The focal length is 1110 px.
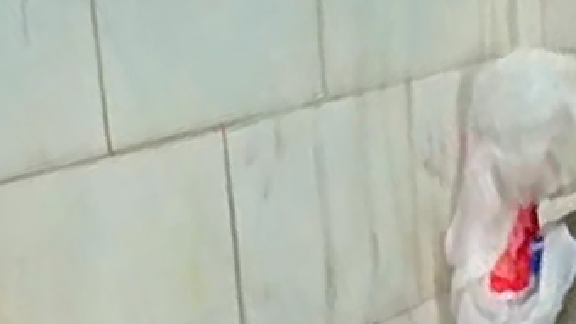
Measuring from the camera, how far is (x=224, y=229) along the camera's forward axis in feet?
1.960

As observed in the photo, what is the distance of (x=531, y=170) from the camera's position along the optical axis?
28.45 inches

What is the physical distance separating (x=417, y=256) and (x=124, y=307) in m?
0.224

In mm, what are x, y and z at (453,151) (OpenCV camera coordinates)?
(108, -7, 726)

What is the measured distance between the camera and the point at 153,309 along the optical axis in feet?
1.887

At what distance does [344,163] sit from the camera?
0.661 metres

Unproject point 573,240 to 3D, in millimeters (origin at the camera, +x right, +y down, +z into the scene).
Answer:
(186, 51, 724)

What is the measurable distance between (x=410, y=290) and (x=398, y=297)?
11mm

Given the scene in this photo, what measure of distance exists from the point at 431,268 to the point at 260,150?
0.575 ft

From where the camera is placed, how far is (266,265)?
626 millimetres

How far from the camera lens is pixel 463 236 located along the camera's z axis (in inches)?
28.59

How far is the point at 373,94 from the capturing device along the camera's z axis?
66.1cm

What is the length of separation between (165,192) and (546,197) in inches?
11.24

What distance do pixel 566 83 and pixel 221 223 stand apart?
0.805ft

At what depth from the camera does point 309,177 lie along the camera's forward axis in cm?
64.3

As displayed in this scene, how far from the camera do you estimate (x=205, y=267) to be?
0.595m

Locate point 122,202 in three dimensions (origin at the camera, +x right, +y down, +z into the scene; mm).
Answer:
(-81, 20, 549)

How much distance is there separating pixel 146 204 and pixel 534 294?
279 millimetres
